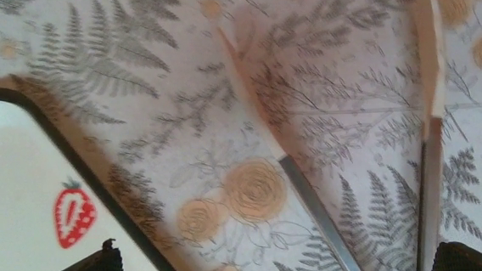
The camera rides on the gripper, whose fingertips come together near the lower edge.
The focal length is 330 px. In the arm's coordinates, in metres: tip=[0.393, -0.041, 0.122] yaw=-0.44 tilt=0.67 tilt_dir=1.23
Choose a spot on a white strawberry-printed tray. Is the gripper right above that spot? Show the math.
White strawberry-printed tray: pixel (57, 220)
Spot straight below the gripper: (292, 238)
Offset right in the picture ≈ -0.153 m
Offset up in the picture ≈ 0.012 m
Picture right, in the arm's axes = (cos(yaw), sin(yaw)) = (cos(-0.44), sin(-0.44)) = (0.905, -0.426)
Picture up, in the arm's axes = (-sin(yaw), cos(yaw)) = (0.426, 0.905)
Move = offset right · picture right + offset up · picture up = -0.153 · (0.905, -0.426) + 0.012 · (0.426, 0.905) = (-0.133, 0.076) m
Target = tip + move = (0.393, -0.041) + (-0.133, 0.076) = (0.260, 0.035) m
Length of the move = √((-0.133)² + 0.076²) = 0.153 m
Lined up (within 0.02 m)? 0.153 ≥ 0.02, so no
